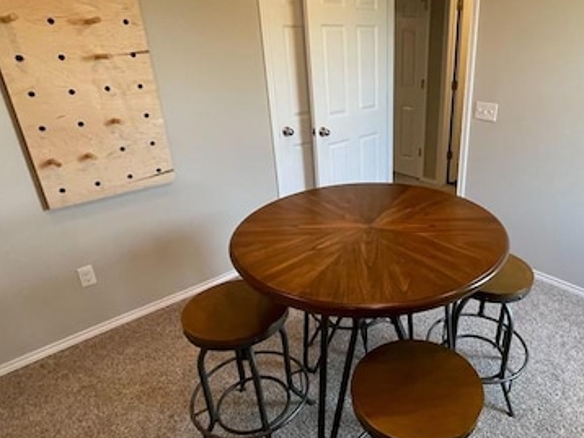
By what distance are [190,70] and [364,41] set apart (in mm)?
1275

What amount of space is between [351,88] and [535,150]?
139 centimetres

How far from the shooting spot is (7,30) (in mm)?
2026

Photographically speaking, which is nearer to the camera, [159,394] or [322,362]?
[322,362]

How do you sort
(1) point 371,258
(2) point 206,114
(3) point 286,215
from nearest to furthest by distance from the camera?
(1) point 371,258 < (3) point 286,215 < (2) point 206,114

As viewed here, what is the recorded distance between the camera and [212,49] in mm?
2539

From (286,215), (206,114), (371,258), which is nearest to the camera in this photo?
(371,258)

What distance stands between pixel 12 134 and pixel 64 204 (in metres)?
0.37

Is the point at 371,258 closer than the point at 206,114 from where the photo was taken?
Yes

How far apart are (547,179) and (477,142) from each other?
54 cm

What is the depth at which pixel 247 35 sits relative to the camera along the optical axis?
8.60ft

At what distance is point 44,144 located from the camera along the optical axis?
2199 mm

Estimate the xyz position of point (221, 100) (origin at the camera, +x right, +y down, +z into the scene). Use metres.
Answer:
(-0.39, -0.74, 2.64)

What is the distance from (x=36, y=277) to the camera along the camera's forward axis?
7.84ft

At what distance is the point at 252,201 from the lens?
9.68 ft

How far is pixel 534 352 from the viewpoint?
1.93m

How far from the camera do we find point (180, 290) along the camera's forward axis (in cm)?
285

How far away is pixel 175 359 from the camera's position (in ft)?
7.55

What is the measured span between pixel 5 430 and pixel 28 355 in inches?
18.6

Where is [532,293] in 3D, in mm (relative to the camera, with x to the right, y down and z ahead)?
(1591, 495, 2385)

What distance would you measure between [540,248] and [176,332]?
2.35m

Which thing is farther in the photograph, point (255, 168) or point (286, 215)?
point (255, 168)

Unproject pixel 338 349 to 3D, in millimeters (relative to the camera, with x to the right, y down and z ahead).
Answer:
(280, 706, 2204)
